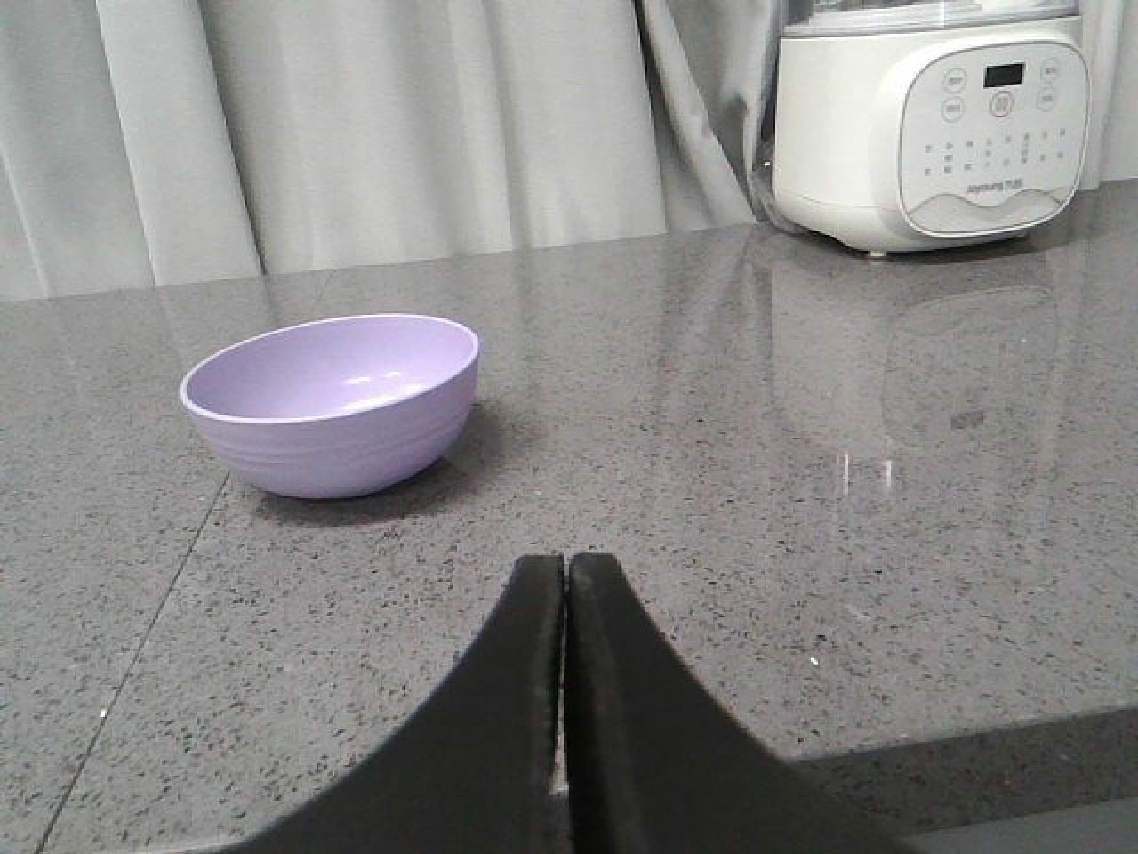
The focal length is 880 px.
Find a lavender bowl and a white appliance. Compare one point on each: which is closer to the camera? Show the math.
Lavender bowl: pixel (267, 399), depth ≈ 44.6 cm
White appliance: pixel (930, 120), depth ≈ 62.5 cm
Comparison: 44.6 < 62.5
Answer: lavender bowl
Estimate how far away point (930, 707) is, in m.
0.263
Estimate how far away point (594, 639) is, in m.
0.093
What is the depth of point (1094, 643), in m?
0.283
